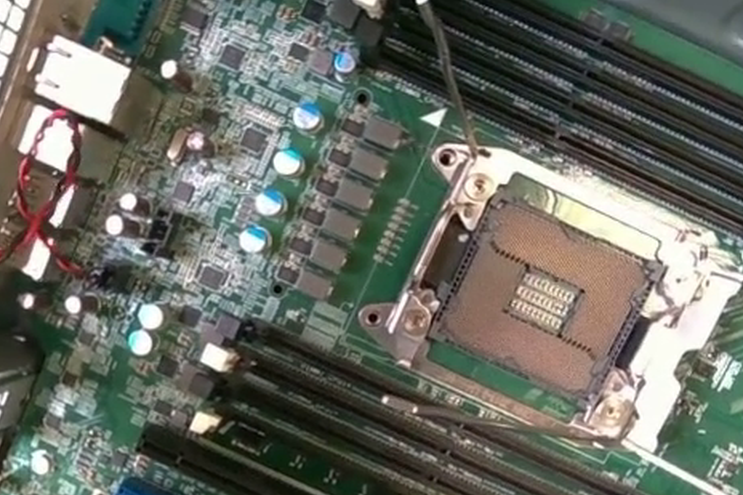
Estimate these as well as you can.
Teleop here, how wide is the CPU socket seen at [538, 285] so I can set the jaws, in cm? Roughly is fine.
~9 cm.
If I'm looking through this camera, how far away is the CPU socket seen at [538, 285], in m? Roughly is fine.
~0.20 m.
